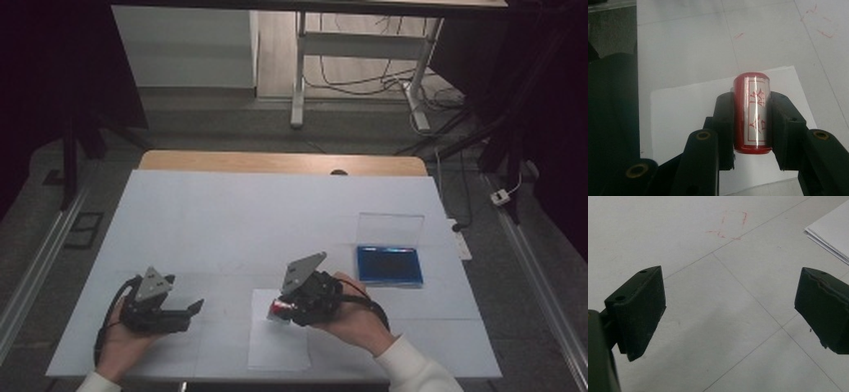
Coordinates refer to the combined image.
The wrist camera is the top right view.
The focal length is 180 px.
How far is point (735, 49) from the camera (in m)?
0.202
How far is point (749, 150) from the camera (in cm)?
9.0
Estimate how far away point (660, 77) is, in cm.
18.8
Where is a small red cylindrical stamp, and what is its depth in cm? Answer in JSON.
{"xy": [752, 113], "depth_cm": 9.4}
